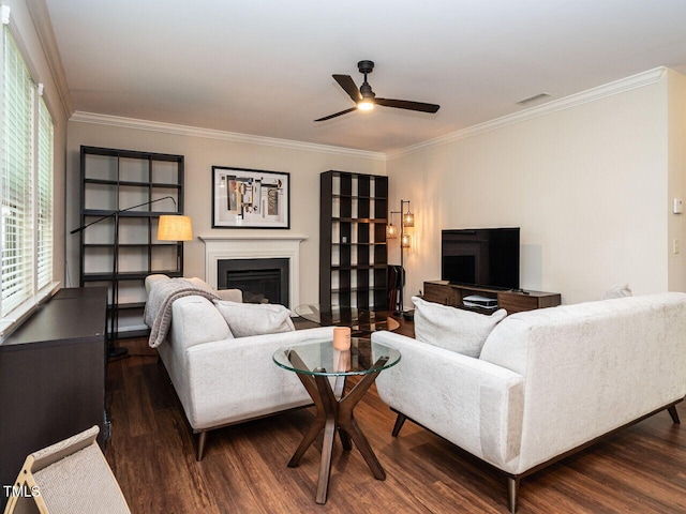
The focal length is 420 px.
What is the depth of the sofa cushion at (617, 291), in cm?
260.4
